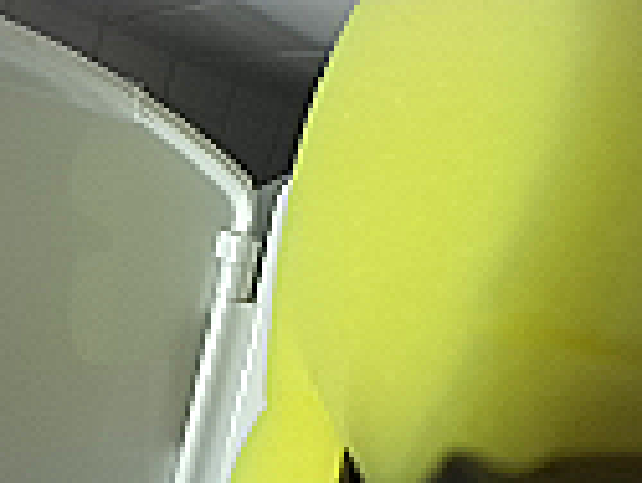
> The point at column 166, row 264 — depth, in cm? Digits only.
27.9
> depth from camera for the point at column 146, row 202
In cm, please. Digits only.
27.0
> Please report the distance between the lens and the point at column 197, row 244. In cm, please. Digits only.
28.6
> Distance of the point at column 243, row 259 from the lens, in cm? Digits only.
28.6
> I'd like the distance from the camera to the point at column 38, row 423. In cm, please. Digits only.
25.4
